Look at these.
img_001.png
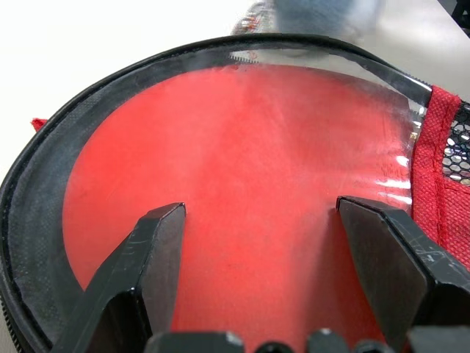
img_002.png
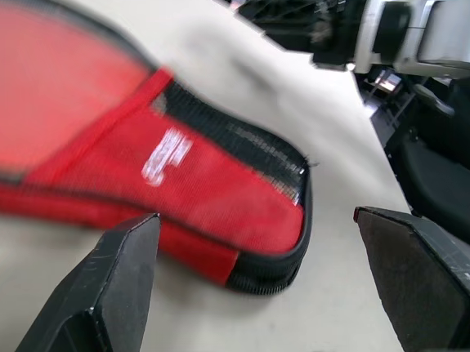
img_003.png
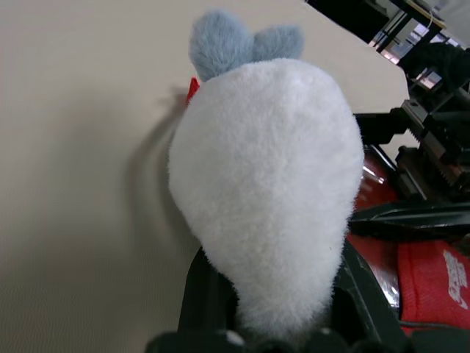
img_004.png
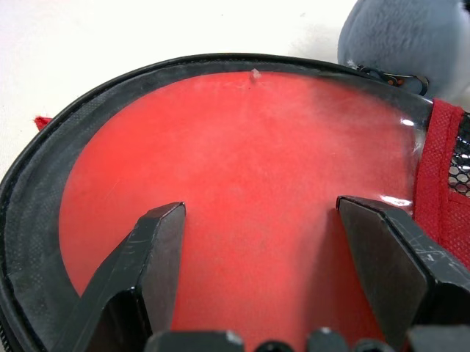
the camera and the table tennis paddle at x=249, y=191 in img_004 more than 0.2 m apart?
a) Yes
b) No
b) No
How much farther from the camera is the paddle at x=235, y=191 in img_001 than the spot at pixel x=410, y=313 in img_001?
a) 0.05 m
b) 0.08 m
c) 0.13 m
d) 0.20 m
a) 0.05 m
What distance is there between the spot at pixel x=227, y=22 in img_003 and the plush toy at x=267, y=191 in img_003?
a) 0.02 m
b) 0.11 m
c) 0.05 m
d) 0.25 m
c) 0.05 m
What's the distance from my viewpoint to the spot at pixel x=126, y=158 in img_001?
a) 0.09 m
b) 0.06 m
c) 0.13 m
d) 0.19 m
c) 0.13 m
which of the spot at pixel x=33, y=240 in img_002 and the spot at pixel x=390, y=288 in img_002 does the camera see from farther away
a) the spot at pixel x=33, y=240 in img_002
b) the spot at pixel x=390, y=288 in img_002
a) the spot at pixel x=33, y=240 in img_002
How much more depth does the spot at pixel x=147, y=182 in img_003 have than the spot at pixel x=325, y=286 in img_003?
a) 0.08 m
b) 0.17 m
a) 0.08 m
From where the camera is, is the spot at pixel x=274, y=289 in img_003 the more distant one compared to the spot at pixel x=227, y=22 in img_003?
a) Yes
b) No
b) No
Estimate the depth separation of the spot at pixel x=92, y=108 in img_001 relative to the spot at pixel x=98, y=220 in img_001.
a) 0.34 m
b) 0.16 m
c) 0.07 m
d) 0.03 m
d) 0.03 m
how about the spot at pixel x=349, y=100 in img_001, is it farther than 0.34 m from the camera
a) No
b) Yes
a) No
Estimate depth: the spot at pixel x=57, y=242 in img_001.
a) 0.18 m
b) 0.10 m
b) 0.10 m
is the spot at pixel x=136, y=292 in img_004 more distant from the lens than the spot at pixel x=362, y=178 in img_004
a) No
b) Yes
a) No
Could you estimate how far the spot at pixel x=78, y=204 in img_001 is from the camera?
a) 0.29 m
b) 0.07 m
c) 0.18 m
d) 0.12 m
d) 0.12 m
